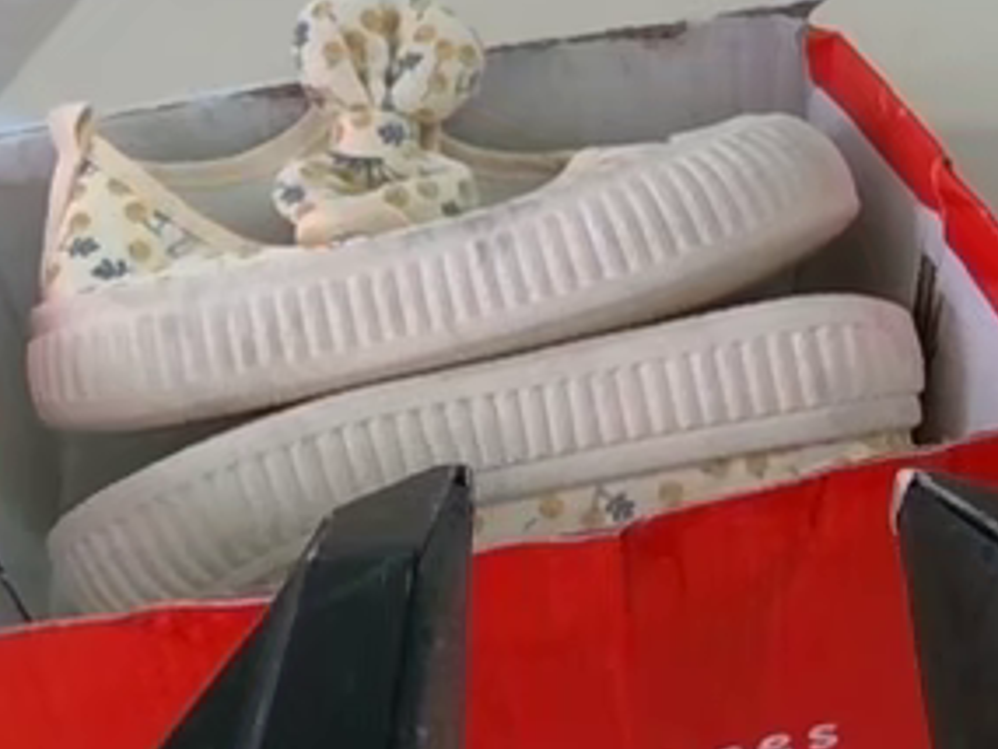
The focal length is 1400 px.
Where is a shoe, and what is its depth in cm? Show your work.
Position in the image: (761, 393)
Endpoints: (49, 552), (921, 364)
Size in pixels = √((921 - 49)² + (552 - 364)²) = 892 px
True size ≈ 15.6 cm
Depth = focal length · true size / size in pixels = 1400 · 15.6 / 892 = 24.5 cm
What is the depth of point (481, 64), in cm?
29.6
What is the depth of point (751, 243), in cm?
26.0
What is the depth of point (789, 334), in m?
0.241
